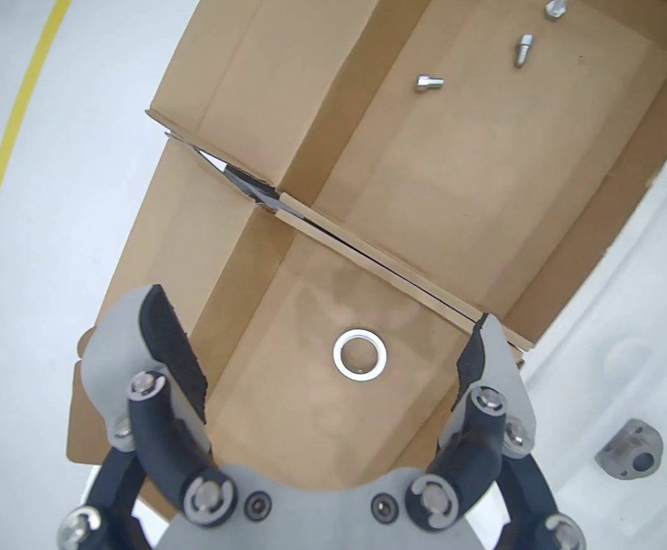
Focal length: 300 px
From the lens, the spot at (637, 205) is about 0.184 m away.
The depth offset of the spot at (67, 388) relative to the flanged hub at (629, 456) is 1.055 m.
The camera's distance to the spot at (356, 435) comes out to 0.289 m.
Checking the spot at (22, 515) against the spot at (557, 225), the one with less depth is the spot at (557, 225).
